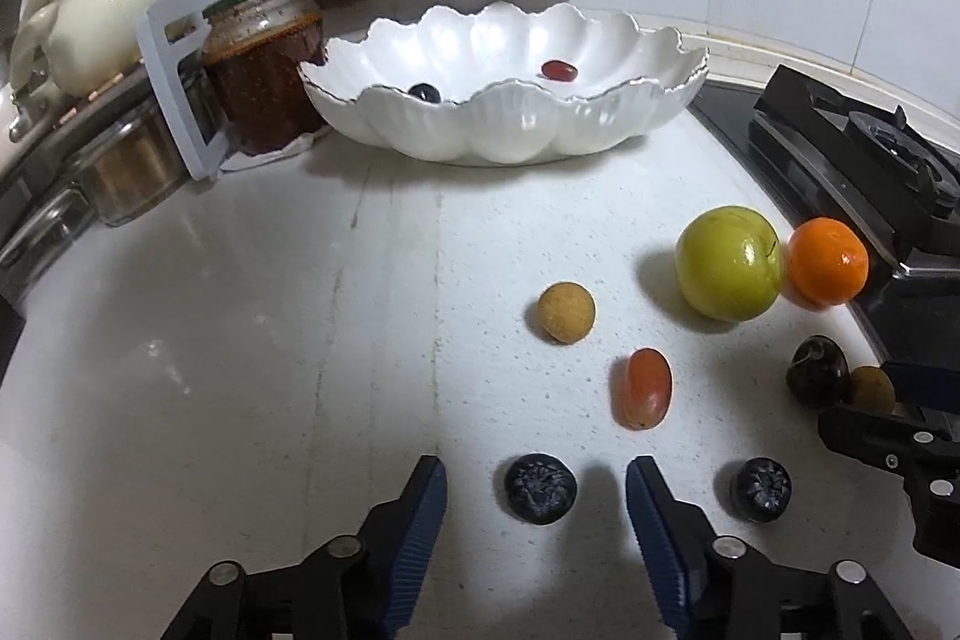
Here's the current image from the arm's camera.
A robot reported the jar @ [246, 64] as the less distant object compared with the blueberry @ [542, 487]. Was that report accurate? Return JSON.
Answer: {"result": "no"}
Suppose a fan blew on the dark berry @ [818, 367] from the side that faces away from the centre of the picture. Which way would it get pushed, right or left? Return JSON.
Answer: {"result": "left"}
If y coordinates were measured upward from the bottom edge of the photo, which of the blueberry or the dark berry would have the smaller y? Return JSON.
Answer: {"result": "the blueberry"}
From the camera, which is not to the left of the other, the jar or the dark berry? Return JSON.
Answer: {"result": "the dark berry"}
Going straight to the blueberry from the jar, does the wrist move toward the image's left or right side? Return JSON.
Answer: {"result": "right"}
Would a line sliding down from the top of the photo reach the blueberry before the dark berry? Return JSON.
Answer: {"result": "no"}
